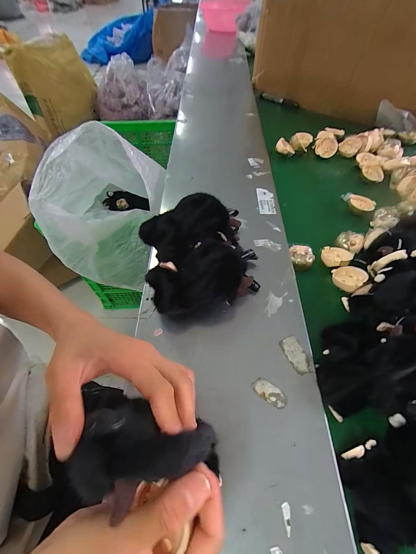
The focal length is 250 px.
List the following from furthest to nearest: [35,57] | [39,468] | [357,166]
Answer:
[35,57] > [357,166] > [39,468]

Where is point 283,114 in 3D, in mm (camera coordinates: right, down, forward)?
(264, -565, 852)

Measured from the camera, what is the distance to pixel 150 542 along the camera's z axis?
0.148 metres

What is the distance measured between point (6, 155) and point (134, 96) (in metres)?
0.731

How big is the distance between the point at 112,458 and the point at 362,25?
106.3 cm

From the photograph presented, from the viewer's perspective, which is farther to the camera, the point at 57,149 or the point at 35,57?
the point at 35,57

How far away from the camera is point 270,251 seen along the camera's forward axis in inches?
16.72

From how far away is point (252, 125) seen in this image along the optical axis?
74.6 centimetres

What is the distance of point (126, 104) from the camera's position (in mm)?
1296

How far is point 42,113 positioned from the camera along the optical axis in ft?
4.192

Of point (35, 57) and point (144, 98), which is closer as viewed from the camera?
point (35, 57)

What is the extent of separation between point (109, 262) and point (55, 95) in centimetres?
109.0

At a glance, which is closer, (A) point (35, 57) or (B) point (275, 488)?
(B) point (275, 488)

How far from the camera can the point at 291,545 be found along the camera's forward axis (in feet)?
0.738

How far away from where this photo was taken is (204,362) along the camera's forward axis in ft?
1.040

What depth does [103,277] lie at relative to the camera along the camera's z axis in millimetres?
654

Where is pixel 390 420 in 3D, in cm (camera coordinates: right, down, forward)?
(21.9, 17.3, 29.5)

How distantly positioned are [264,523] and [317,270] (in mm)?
346

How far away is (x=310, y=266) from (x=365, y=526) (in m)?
0.326

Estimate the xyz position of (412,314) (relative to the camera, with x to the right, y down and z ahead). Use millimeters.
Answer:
(252, 46, 302)

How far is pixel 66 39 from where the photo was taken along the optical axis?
1174 mm

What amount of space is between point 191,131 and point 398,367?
948mm

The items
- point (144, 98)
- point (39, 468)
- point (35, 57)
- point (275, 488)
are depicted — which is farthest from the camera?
point (144, 98)
